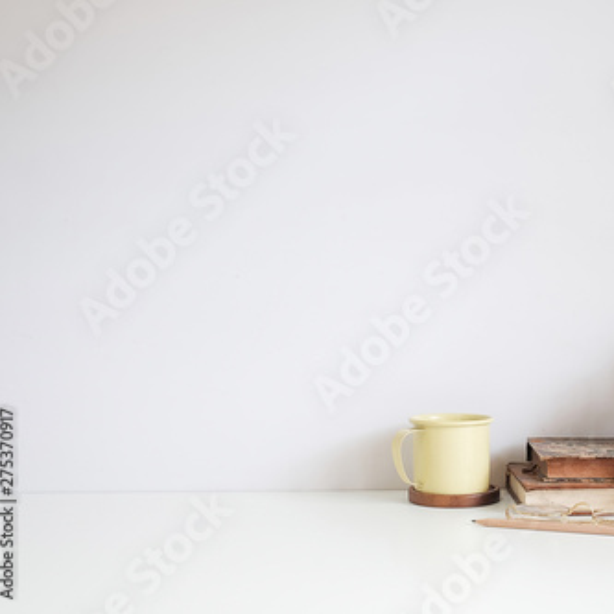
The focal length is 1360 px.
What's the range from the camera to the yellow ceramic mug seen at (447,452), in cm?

Estimated at 138.1 centimeters.

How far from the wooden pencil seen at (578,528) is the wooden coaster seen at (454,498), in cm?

Around 15.9 centimeters.

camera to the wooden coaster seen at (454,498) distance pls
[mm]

Its depth is about 1373 millimeters.

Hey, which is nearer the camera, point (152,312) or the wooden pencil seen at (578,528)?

I'd say the wooden pencil seen at (578,528).

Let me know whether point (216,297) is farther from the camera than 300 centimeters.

no

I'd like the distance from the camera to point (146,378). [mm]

The depth is 1471 millimeters.

